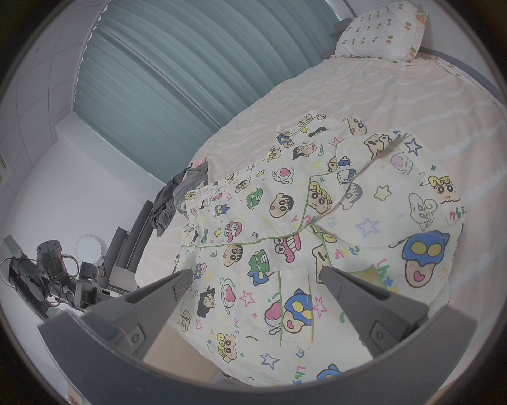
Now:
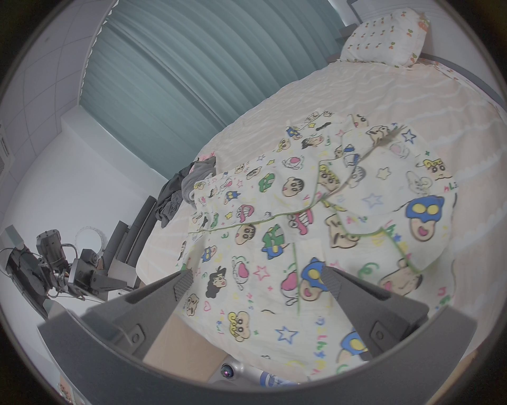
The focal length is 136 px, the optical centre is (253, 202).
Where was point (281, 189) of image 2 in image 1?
[269, 208]
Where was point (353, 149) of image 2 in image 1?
[349, 162]
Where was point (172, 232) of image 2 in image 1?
[166, 243]
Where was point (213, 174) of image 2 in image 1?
[205, 183]
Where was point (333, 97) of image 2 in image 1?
[328, 97]
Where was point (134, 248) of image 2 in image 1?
[133, 254]
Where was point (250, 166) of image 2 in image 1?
[240, 177]
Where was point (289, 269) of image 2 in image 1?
[273, 298]
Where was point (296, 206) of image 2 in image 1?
[283, 229]
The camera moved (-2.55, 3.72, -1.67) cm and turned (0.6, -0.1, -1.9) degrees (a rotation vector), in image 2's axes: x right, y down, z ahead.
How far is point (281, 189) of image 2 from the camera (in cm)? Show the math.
Match in image 1: (269, 208)
Lens distortion: small
Without the rotation = (269, 208) rotated by (-0.6, 0.1, 1.9) degrees = (269, 210)
Parallax in y = 210 − 189 = 21 px
Pixels from centre = 210 − 202 = 8 px
Depth = (focal length × move down − pixels from centre × move ahead) / parallax = (136 × 3.72 − 8 × (-1.67)) / 21 = (505.92 − (-13.36)) / 21 = 519.28 / 21 = 24.7 cm
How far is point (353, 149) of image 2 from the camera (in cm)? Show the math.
Match in image 1: (349, 162)
Lens distortion: too large to triangulate
Depth by eye ≈ 18.9 cm
